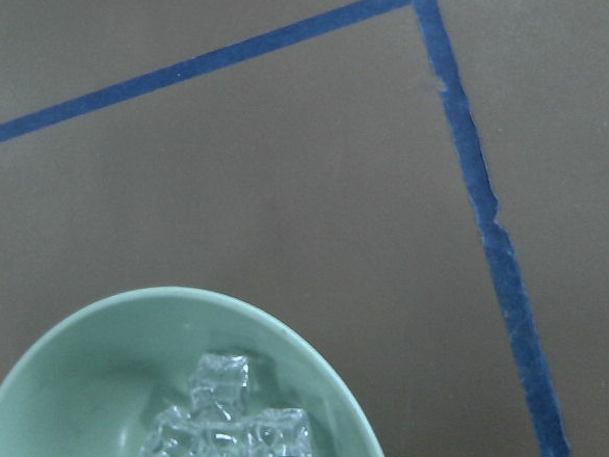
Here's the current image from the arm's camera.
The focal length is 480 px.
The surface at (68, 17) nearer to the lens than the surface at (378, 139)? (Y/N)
N.
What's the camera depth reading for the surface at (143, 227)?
21.6 cm.
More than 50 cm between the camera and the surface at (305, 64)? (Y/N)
N.
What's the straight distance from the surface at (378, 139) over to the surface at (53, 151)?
15.9 cm.
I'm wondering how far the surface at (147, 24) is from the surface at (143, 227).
10.2 cm.
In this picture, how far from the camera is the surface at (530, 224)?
17.6 cm.
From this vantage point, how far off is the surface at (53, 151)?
23.6 cm.
